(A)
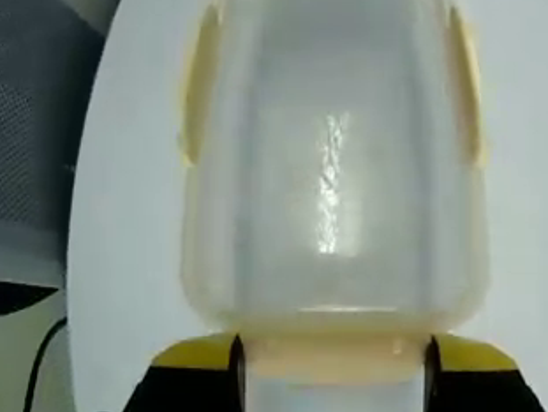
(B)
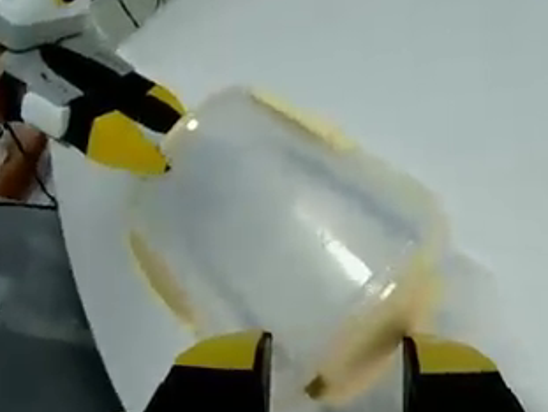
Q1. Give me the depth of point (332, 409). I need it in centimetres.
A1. approximately 18.0 cm

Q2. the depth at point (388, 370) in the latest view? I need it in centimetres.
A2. approximately 17.4 cm

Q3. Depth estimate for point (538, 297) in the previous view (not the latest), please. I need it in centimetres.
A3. approximately 17.9 cm

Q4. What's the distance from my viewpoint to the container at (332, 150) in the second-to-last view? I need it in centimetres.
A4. approximately 18.2 cm

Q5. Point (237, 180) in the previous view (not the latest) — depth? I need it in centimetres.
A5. approximately 18.6 cm

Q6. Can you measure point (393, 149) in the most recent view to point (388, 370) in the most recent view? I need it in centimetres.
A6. approximately 13.8 cm

